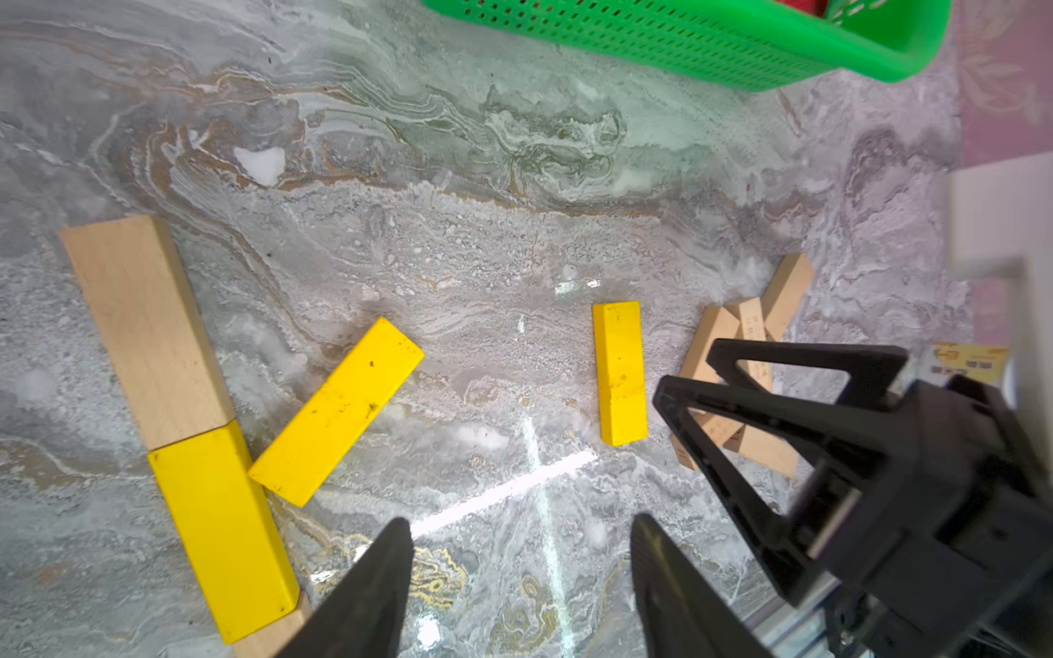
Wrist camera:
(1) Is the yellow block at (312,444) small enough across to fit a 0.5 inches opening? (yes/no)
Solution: No
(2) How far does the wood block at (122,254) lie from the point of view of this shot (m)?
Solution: About 0.151 meters
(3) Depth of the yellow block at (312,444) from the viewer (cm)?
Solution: About 17.8 centimeters
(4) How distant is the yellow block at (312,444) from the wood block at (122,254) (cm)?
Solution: About 10.6 centimeters
